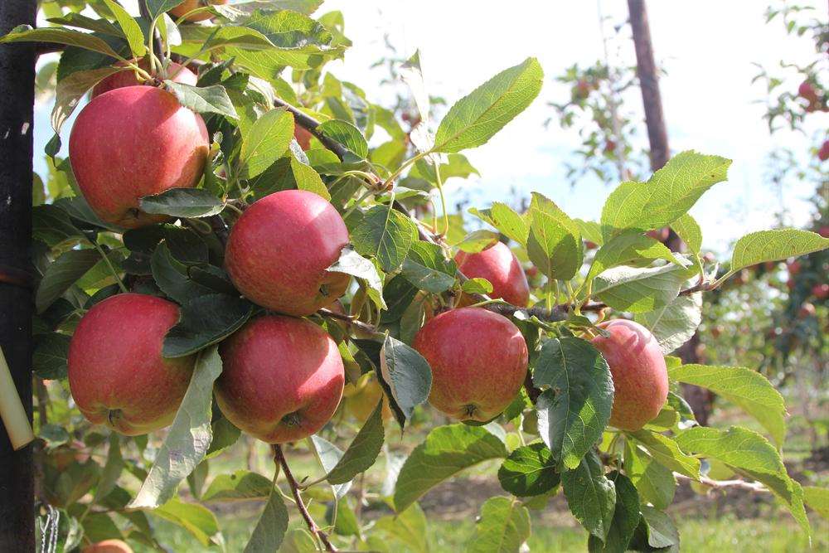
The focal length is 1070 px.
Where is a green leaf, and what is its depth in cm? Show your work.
Position in the image: (182, 436)
Endpoints: (152, 507), (217, 350)
Size in the image = √((217 - 152)² + (507 - 350)²) = 170 px
Physical size ≈ 8.2 cm
Distance = focal length × physical size / size in the image = 1070 × 8.2 / 170 = 51.6 cm
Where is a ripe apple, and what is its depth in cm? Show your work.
Position in the image: (128, 365)
Endpoints: (123, 293), (133, 434)
Size in the image = √((133 - 123)² + (434 - 293)²) = 141 px
Physical size ≈ 7.3 cm
Distance = focal length × physical size / size in the image = 1070 × 7.3 / 141 = 55.4 cm
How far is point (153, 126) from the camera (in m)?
0.555
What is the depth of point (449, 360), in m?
0.614
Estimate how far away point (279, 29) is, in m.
0.620
